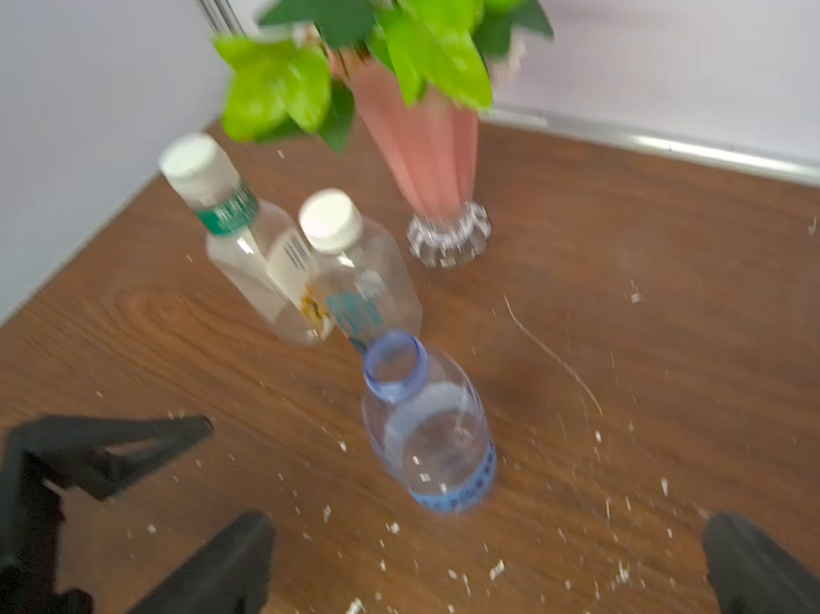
Looking at this shot, is the blue cap at (397, 391) on the right side of the fingertips?
no
i need to know: does the blue cap at (397, 391) go farther from the camera or closer to the camera when it's moved to the pink flower vase?
farther
With the gripper not moving, is it right or left that the pink flower vase must go in the image to align with it?
right
